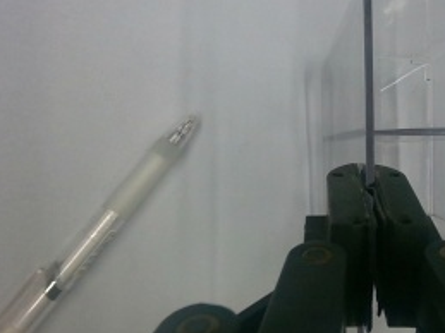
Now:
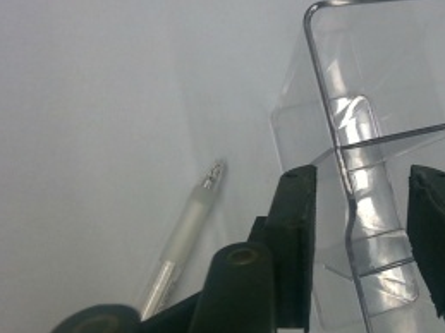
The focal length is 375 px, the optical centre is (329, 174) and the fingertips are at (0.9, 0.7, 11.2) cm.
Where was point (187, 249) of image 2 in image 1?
[135, 202]
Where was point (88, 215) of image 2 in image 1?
[32, 138]
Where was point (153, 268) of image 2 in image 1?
[93, 213]
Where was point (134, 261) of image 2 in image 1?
[73, 200]
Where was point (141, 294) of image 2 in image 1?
[72, 239]
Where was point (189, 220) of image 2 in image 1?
[145, 172]
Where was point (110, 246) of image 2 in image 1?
[50, 178]
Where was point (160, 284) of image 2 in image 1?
[97, 232]
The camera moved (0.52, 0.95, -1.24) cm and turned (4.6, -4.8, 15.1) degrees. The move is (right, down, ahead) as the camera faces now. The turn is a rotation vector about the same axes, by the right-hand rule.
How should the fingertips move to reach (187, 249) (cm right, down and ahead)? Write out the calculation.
Same point in image 1: (135, 202)
Lens distortion: small
Corrected for the turn = (135, 202) rotated by (-4.6, 4.8, -15.1) degrees = (188, 275)
Disparity in y = 275 - 249 = 26 px
Pixels from centre = 275 - 174 = 101 px
Depth = (focal length × move down - pixels from centre × move ahead) / disparity = (375 × 0.95 - 101 × (-1.24)) / 26 = (356.25 - (-125.24)) / 26 = 481.49 / 26 = 18.5 cm
Right of the camera = (x - centre x) × depth / focal length = (187 - 329) × 18.5 / 375 = -7.0 cm
Down from the camera = (y - centre y) × depth / focal length = (249 - 174) × 18.5 / 375 = 3.7 cm
From the fingertips = (right, down, depth) - fingertips = (-7.0, 3.7, 18.5) - (0.9, 0.7, 11.2) = (-7.9, 3.0, 7.3) cm
Between the fingers? no
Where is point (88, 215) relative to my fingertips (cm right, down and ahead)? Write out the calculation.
Same point in image 1: (32, 138)
Lens distortion: small
Corrected for the turn = (32, 138) rotated by (-4.6, 4.8, -15.1) degrees = (83, 239)
Disparity in y = 239 - 215 = 24 px
Pixels from centre = 239 - 174 = 65 px
Depth = (focal length × move down - pixels from centre × move ahead) / disparity = (375 × 0.95 - 65 × (-1.24)) / 24 = (356.25 - (-80.6)) / 24 = 436.85 / 24 = 18.2 cm
Right of the camera = (x - centre x) × depth / focal length = (88 - 329) × 18.2 / 375 = -11.7 cm
Down from the camera = (y - centre y) × depth / focal length = (215 - 174) × 18.2 / 375 = 2.0 cm
From the fingertips = (right, down, depth) - fingertips = (-11.7, 2.0, 18.2) - (0.9, 0.7, 11.2) = (-12.6, 1.3, 7.0) cm
Between the fingers? no
